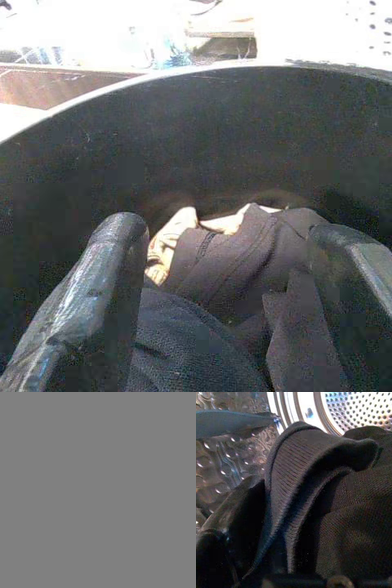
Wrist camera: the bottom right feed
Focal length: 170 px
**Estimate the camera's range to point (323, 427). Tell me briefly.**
In camera coordinates, point (323, 427) has a depth of 18.8 in.

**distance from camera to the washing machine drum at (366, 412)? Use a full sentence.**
The washing machine drum at (366, 412) is at a depth of 16.4 in.

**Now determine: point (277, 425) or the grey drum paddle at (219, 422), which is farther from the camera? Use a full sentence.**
Ranking point (277, 425) and the grey drum paddle at (219, 422) by depth, the farther comes out as point (277, 425).

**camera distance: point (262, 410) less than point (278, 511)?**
Nope.

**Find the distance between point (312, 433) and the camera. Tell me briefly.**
Point (312, 433) has a depth from the camera of 2.8 in.

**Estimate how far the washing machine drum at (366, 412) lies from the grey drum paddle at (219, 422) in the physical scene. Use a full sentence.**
Between the grey drum paddle at (219, 422) and the washing machine drum at (366, 412), the distance is 13.8 in.

